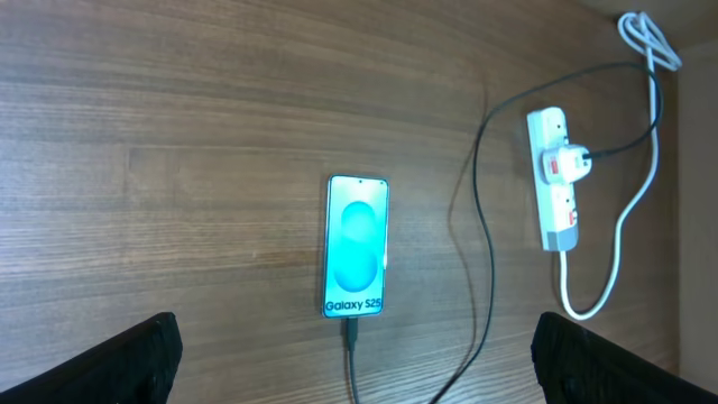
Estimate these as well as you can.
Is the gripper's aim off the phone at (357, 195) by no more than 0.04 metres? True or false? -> false
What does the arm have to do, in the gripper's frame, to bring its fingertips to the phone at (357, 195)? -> 0.003 metres left / 0.090 metres down / 0.276 metres forward
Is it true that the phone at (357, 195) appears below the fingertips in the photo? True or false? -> false
